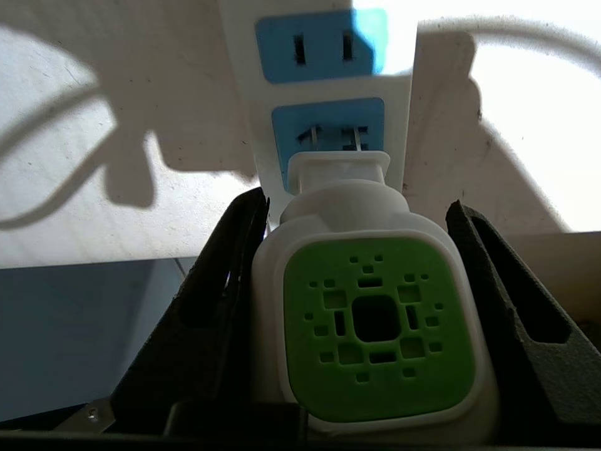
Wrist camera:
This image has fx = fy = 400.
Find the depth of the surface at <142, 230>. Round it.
Estimated at 19 cm.
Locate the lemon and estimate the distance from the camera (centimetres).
This photo doesn't show any lemon.
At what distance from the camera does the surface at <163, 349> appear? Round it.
The depth is 8 cm.
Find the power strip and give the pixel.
<323, 76>
